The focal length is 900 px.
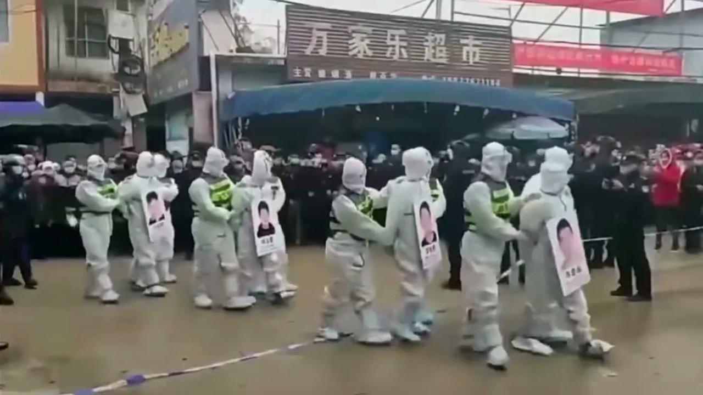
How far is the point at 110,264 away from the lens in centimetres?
1107

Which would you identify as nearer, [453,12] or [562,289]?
[562,289]

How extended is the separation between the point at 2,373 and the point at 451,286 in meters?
4.51

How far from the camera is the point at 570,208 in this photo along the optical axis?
20.4ft

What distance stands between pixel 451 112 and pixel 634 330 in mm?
5991

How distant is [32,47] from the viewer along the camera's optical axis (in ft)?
48.4

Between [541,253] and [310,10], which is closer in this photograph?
[541,253]

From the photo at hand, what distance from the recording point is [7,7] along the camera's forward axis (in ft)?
48.3

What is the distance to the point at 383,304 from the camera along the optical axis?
26.7 feet

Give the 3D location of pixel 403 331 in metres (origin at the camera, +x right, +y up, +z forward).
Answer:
(0.39, -0.99, 6.73)

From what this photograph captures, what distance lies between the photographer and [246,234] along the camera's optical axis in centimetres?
823

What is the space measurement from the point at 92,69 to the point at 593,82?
8.76 m

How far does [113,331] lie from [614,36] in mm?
13061

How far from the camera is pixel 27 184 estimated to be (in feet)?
36.2

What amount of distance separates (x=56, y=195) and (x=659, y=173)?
768 cm

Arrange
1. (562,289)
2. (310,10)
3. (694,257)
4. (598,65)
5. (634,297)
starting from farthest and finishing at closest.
(598,65) > (310,10) > (694,257) > (634,297) > (562,289)

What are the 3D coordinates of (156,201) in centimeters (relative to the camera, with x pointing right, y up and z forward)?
(-192, -4, 893)

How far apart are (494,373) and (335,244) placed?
5.00ft

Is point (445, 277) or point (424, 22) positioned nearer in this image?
point (445, 277)

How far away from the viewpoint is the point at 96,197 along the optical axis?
8.44 metres

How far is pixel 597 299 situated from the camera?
27.6ft

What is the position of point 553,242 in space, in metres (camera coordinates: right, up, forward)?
(1.35, -0.30, 6.04)

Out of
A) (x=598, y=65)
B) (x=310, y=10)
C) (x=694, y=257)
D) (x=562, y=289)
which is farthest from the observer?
(x=598, y=65)
